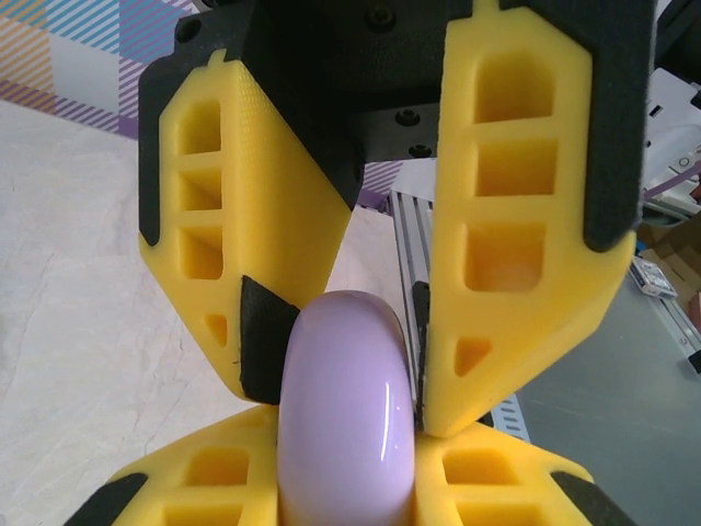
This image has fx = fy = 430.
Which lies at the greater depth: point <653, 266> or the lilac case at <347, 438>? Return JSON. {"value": "point <653, 266>"}
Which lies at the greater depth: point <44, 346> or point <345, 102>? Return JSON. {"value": "point <44, 346>"}
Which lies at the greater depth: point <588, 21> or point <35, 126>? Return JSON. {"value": "point <35, 126>"}
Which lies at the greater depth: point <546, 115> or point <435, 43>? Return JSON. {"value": "point <435, 43>"}
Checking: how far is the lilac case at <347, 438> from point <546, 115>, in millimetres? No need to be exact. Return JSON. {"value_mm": 54}
